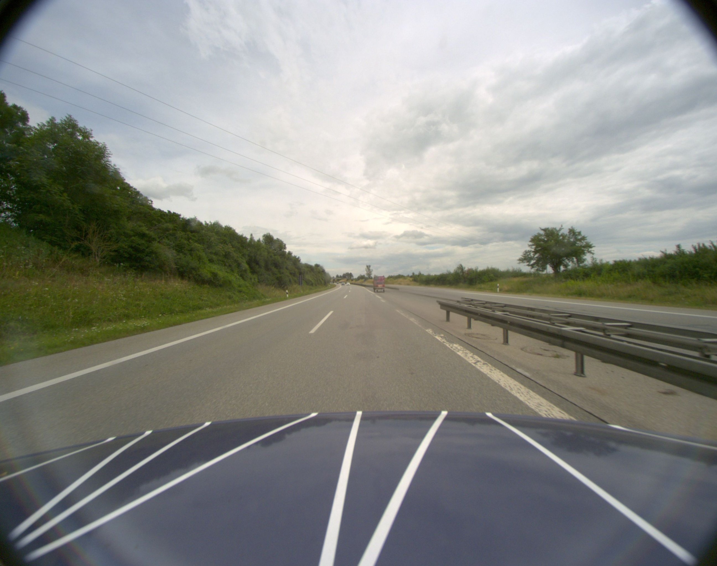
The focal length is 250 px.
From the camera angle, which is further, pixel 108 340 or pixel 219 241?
pixel 219 241

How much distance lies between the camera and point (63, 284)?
40.8ft

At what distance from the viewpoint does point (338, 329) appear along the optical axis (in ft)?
29.8

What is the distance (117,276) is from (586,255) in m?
44.3

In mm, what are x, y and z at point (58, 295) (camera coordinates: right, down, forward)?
(-13598, 434, 11373)

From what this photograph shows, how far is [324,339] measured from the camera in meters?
7.49

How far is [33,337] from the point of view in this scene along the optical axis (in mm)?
8941

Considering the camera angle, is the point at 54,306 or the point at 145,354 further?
the point at 54,306

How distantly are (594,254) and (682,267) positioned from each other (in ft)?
42.3

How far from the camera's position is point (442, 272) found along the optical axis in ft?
212

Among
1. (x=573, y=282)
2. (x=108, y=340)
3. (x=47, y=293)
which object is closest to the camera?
(x=108, y=340)

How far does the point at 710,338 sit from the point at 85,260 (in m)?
27.8

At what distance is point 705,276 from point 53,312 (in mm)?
34879

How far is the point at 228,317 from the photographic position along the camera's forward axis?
13656 millimetres

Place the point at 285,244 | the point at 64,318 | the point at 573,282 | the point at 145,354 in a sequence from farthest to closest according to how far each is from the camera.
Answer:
1. the point at 285,244
2. the point at 573,282
3. the point at 64,318
4. the point at 145,354

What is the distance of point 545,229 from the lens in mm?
30372

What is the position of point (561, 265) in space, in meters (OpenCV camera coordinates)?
(25.62, -2.60, 32.01)

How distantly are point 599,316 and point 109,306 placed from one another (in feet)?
76.0

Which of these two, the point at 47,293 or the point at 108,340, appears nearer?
the point at 108,340

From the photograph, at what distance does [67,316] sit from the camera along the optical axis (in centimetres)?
1044

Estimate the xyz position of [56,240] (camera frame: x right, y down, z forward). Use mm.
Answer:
(-16705, -2496, 13859)

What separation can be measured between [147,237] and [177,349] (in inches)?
594

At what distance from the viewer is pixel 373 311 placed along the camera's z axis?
13.6 m
